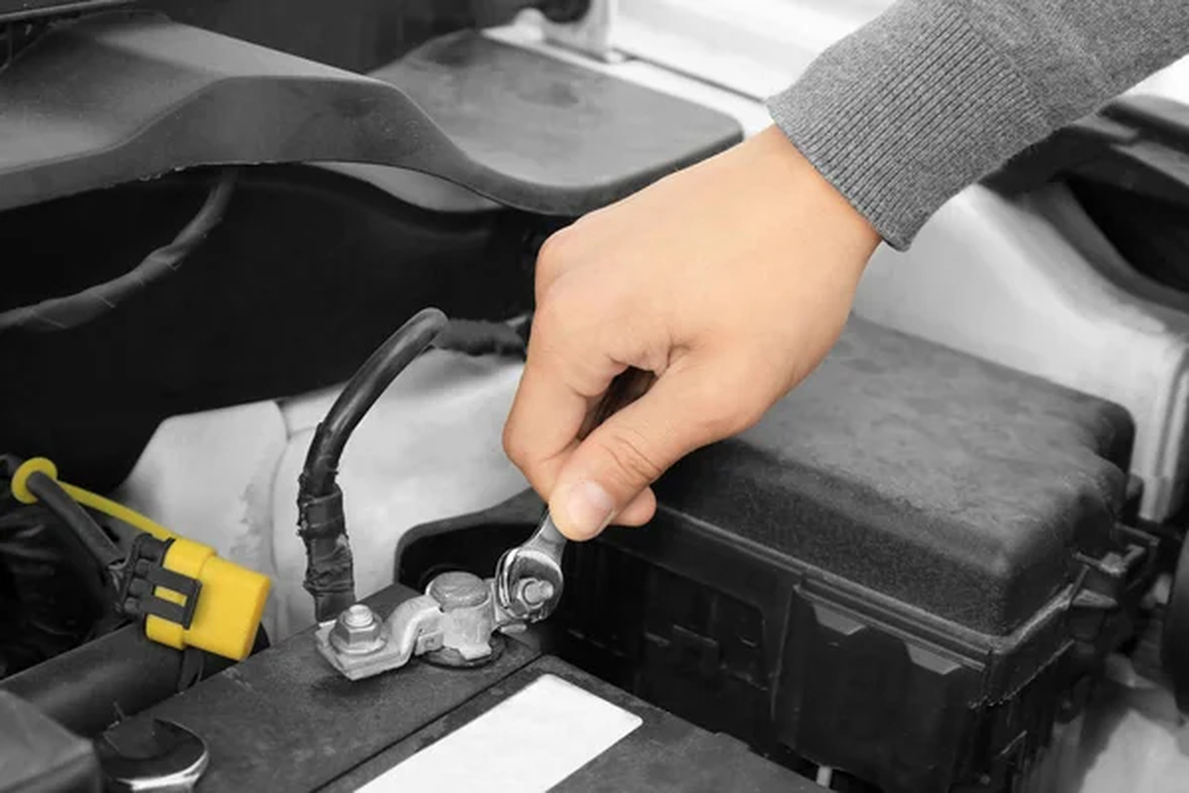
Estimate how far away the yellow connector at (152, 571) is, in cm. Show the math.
Edge pixels: (0, 462), (265, 605)
Physical size ~ 8.9 cm
Size in the image = sqrt((265 - 0)**2 + (605 - 462)**2) = 301 px
Focal length ~ 2520 px
Depth = focal length * physical size / size in the image = 2520 * 8.9 / 301 = 74.5 cm
